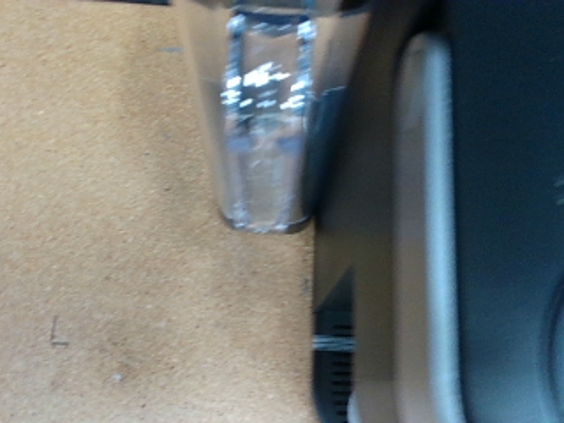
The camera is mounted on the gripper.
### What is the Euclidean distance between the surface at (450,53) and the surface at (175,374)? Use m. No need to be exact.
0.33

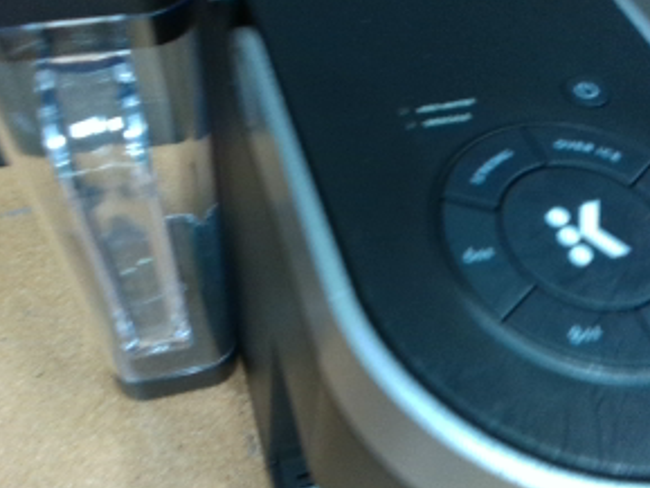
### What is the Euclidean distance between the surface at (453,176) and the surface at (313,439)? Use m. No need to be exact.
0.09

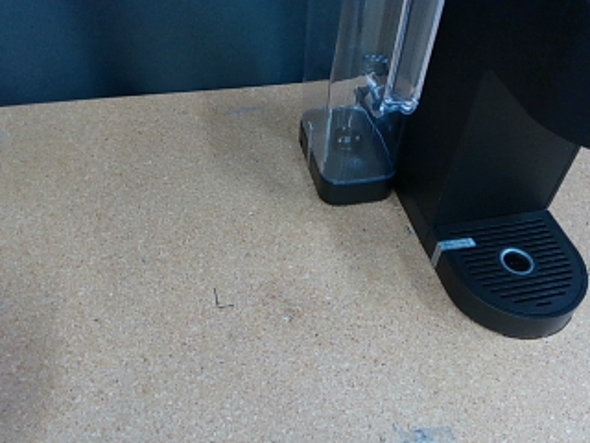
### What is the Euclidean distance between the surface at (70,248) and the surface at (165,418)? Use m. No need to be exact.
0.18

